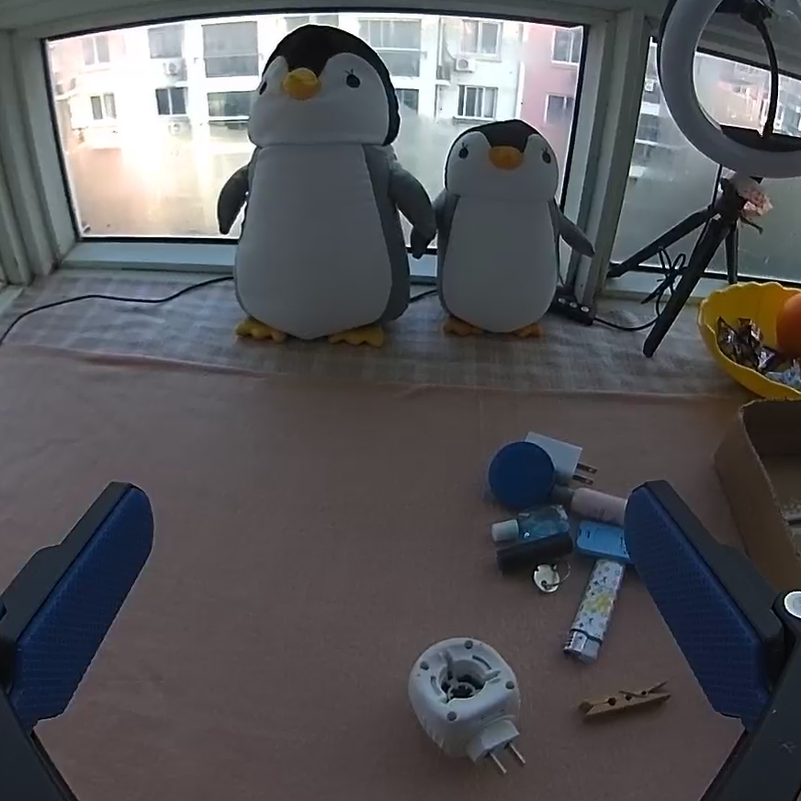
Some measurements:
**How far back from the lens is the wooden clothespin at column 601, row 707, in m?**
0.26 metres.

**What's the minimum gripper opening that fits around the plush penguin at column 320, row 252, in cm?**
19 centimetres.

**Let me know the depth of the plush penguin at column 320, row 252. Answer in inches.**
20 inches.

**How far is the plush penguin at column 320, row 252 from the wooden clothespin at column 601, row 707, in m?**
0.43 metres.

